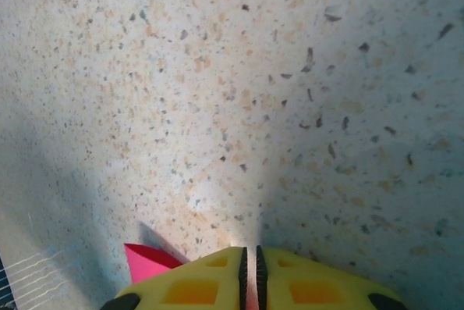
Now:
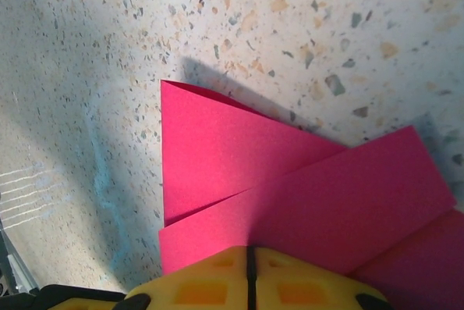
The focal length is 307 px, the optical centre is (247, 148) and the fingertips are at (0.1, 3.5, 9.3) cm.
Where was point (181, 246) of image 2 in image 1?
out of view
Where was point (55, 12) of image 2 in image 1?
[57, 176]
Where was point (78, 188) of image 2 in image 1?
[81, 292]
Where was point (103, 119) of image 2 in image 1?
[93, 250]
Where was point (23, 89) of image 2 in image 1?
[35, 213]
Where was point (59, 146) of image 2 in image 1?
[65, 259]
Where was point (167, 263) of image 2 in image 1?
out of view
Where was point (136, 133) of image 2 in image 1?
[114, 264]
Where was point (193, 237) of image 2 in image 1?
out of view
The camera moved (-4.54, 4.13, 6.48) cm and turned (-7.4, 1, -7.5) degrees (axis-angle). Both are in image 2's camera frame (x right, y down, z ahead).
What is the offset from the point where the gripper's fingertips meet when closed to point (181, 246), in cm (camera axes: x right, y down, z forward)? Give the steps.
Same point in image 1: out of view, so can't triangulate
Estimated depth ~ 11.0 cm
Right of the camera = (x - centre x) * depth / focal length = (181 - 247) * 11.0 / 307 = -2.4 cm
Down from the camera = (y - centre y) * depth / focal length = (246 - 148) * 11.0 / 307 = 3.5 cm
From the fingertips = (right, down, depth) - fingertips = (-2.4, 3.5, 11.0) - (0.1, 3.5, 9.3) = (-2.5, 0.0, 1.7) cm
Between the fingers? maybe
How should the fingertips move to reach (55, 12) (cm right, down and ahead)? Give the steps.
Same point in image 1: (57, 176)
Lens distortion: small
With the camera's turn undone = (57, 176) rotated by (7.4, -1, 7.5) degrees = (50, 111)
Parallax in y = 111 - 12 = 99 px
Pixels from centre = 111 - 148 = -37 px
Depth = (focal length * move down - pixels from centre * move ahead) / parallax = (307 * 4.13 - (-37) * 6.48) / 99 = (1267.91 - (-239.76)) / 99 = 1507.67 / 99 = 15.2 cm
Right of the camera ~ -9.6 cm
Down from the camera ~ -6.9 cm
From the fingertips = (right, down, depth) - fingertips = (-9.6, -6.9, 15.2) - (0.1, 3.5, 9.3) = (-9.7, -10.4, 5.9) cm
Between the fingers? no
